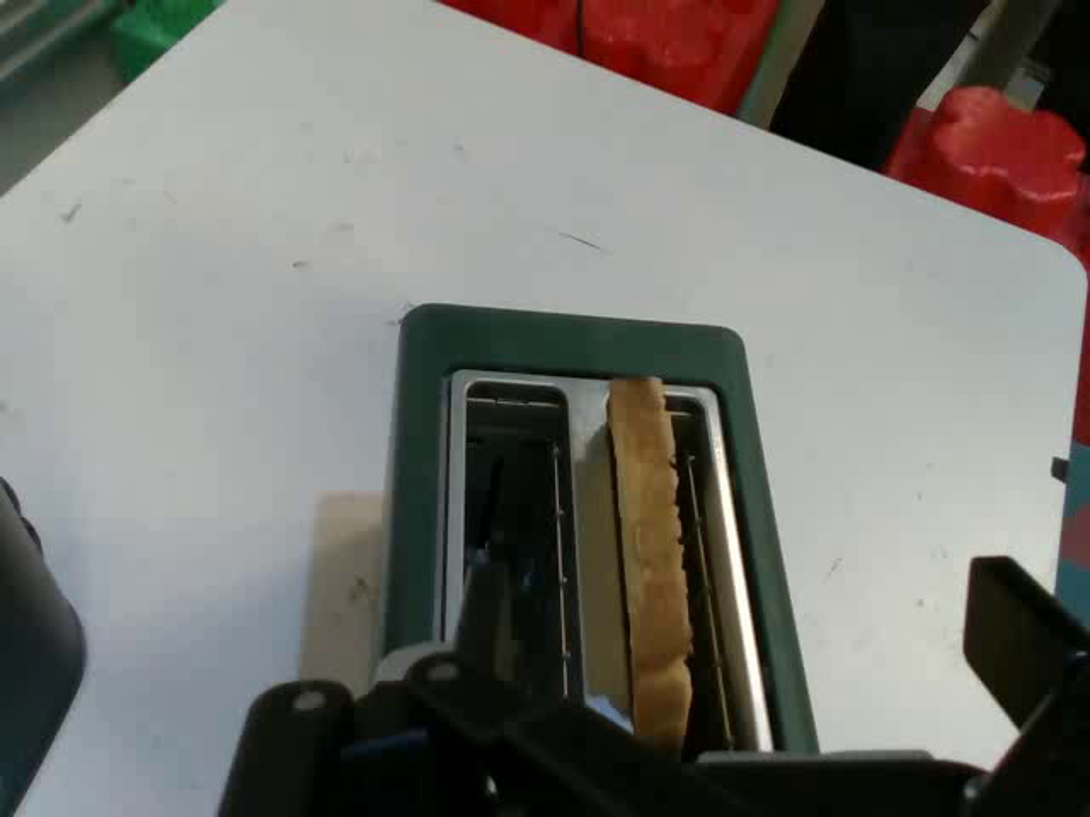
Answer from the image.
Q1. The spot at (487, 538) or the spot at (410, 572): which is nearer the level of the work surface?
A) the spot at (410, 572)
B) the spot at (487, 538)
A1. B

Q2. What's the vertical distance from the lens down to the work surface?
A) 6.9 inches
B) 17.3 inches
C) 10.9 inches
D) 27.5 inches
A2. B

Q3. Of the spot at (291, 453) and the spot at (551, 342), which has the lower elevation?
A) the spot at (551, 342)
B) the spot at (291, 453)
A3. B

